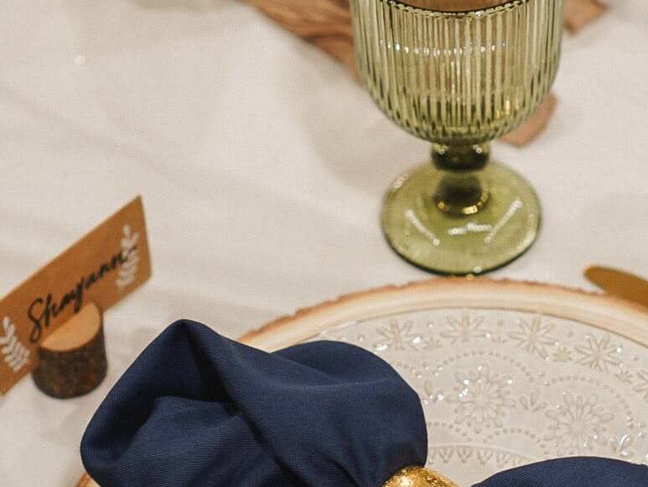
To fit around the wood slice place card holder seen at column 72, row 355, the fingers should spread 2.7 centimetres.
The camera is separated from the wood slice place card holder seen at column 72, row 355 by 79.9 centimetres.
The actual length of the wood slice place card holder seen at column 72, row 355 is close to 3.8 centimetres.
